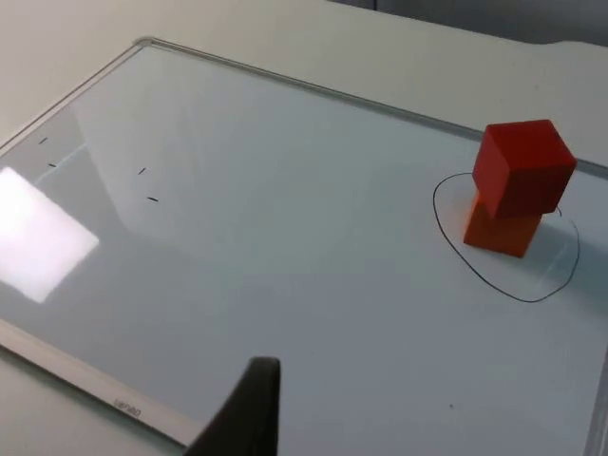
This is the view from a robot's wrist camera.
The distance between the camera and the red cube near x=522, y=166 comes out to 399 millimetres.
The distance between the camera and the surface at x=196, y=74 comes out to 668 millimetres.
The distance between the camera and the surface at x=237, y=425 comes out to 86 millimetres.
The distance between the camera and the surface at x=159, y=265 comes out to 480 millimetres.
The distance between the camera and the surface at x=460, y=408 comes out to 394 millimetres.
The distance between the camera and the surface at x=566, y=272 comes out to 468 millimetres.
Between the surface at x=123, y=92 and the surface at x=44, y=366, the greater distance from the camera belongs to the surface at x=123, y=92.
